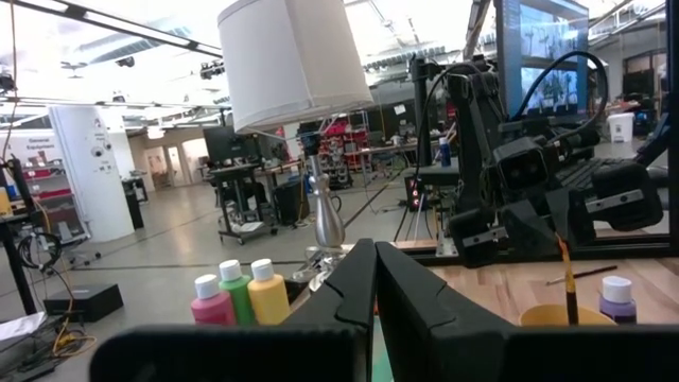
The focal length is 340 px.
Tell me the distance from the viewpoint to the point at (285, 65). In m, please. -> 0.45 metres
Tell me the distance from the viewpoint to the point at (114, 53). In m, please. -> 4.07 metres
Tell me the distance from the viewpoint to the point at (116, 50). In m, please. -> 4.06 metres
